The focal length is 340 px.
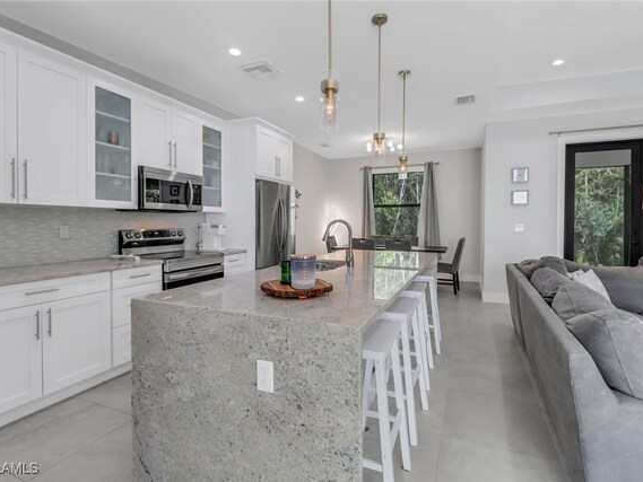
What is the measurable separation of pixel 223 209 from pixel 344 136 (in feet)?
8.76

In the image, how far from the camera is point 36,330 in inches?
88.3

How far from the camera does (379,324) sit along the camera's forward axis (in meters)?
1.82

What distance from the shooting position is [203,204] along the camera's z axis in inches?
161

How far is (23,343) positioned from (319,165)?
20.3ft

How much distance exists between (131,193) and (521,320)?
373 cm

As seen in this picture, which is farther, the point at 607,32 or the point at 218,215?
the point at 218,215

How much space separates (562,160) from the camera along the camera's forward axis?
194 inches

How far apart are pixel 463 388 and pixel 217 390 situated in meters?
2.01

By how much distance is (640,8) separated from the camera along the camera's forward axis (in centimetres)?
286

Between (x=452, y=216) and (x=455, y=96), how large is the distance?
3442 mm

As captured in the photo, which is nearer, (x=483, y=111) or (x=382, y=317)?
(x=382, y=317)

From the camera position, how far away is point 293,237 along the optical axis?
16.5ft

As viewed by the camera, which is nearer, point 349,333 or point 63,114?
point 349,333

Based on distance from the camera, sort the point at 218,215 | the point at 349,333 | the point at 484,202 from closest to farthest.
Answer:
the point at 349,333 < the point at 218,215 < the point at 484,202

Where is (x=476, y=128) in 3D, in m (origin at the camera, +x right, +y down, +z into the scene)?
(2.50, -1.82, 5.53)

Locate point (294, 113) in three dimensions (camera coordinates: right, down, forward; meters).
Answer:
(-0.37, -1.73, 4.66)

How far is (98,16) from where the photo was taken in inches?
99.5

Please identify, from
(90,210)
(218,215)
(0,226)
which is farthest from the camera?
(218,215)

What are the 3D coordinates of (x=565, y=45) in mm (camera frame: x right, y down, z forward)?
(2475, -1983, 3476)

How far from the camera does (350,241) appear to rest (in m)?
2.66

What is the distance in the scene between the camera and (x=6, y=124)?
2298mm

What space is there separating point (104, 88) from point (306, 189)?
4349mm
